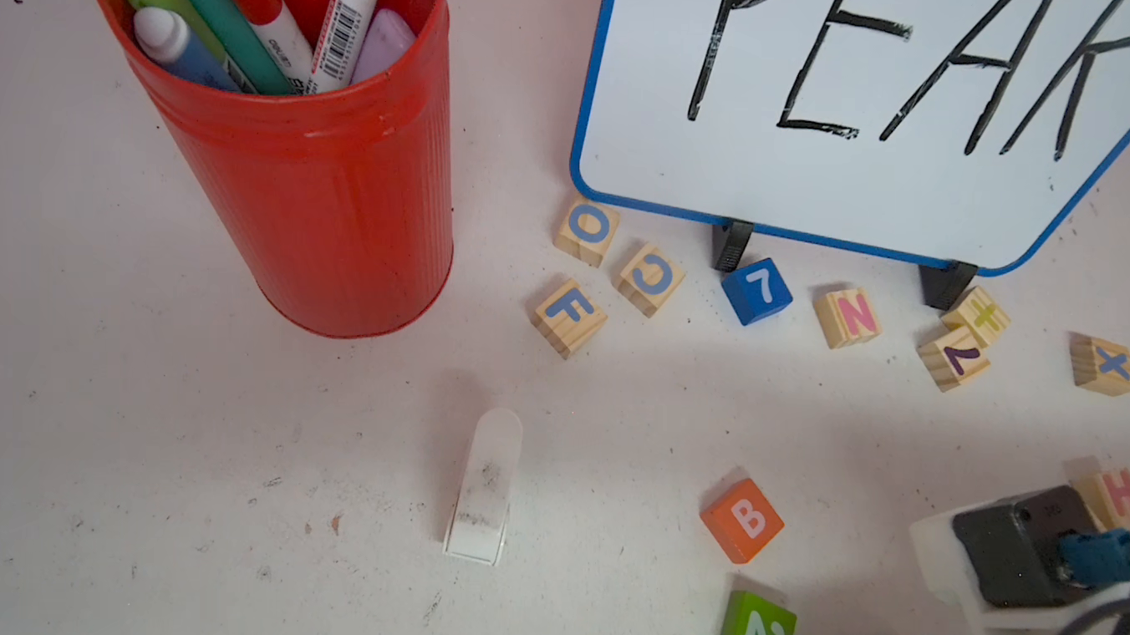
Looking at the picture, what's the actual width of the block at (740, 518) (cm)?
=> ~3.3 cm
